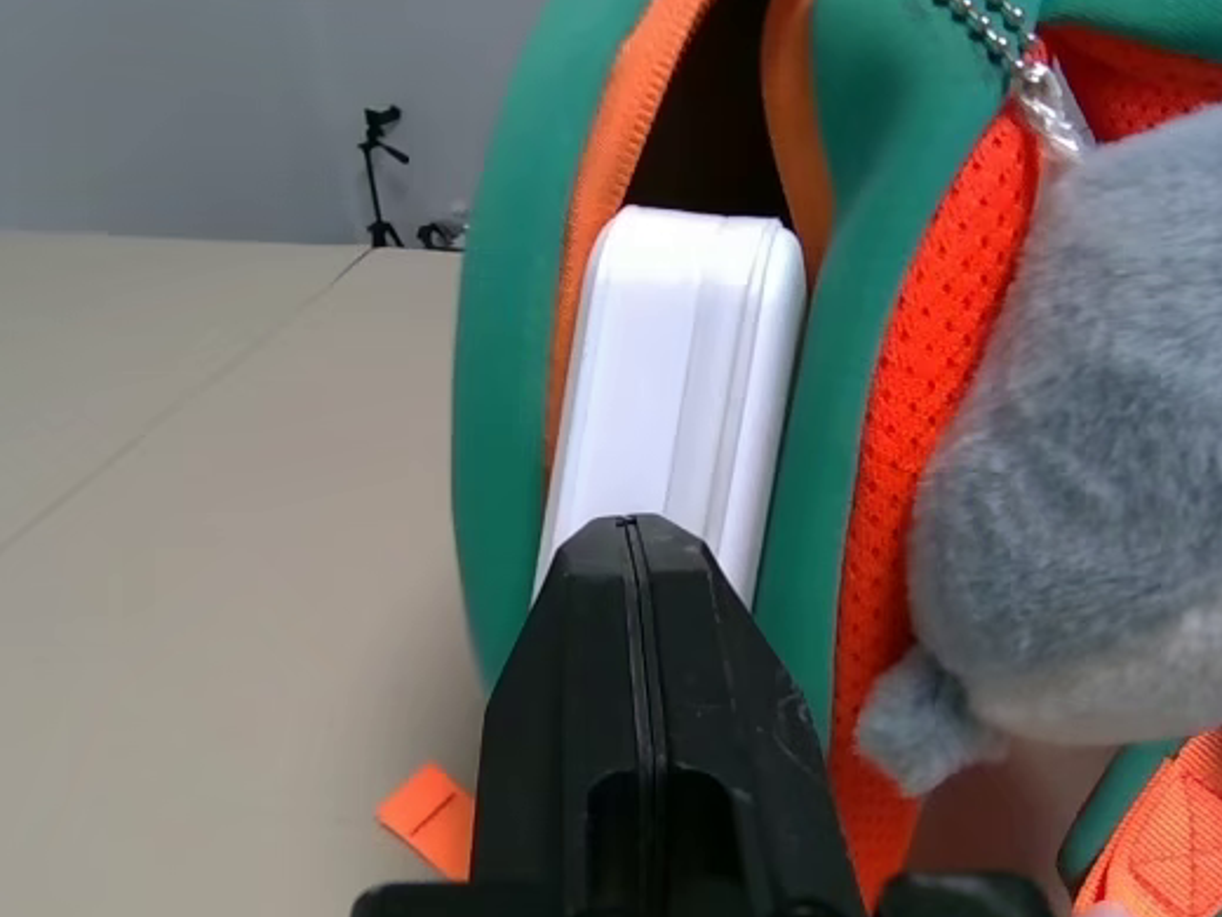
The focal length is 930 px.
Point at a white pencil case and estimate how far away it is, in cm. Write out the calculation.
Location: (670, 393)
Endpoints: (567, 390), (780, 427)
Apparent span = √((780 - 567)² + (427 - 390)²) = 216 px
Physical span ≈ 3.2 cm
Depth = focal length · physical span / apparent span = 930 · 3.2 / 216 = 13.8 cm
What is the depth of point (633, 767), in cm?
7.6
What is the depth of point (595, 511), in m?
0.140
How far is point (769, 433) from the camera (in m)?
0.136
